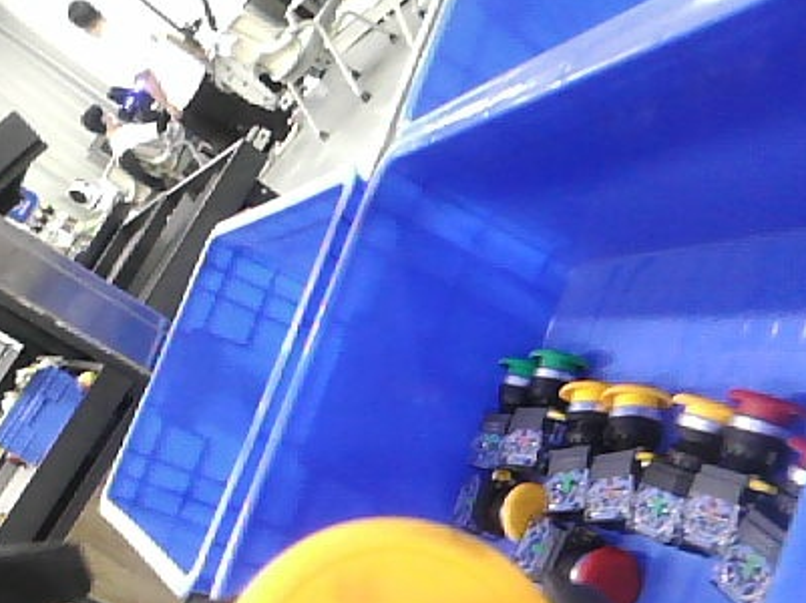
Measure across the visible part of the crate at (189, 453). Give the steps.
True span ~ 32.0 cm
Opposite edges: (148, 559), (289, 198)
Apparent span = sqrt((289 - 148)**2 + (559 - 198)**2) = 388 px
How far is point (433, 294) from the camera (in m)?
0.654
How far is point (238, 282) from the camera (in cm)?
105.2
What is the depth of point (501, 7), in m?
0.665
